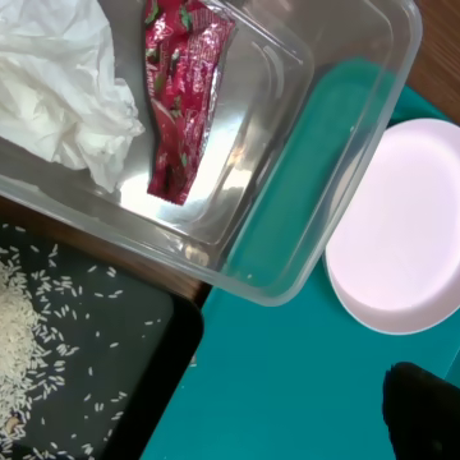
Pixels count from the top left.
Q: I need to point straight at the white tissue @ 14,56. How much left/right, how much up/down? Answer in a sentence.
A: Relative to where the gripper currently aims, the white tissue @ 14,56 lies 9.7 cm left and 5.8 cm up.
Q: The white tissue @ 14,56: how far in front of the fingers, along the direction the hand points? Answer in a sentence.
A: The gripper's remaining advance to be level with the white tissue @ 14,56 is 18.0 cm.
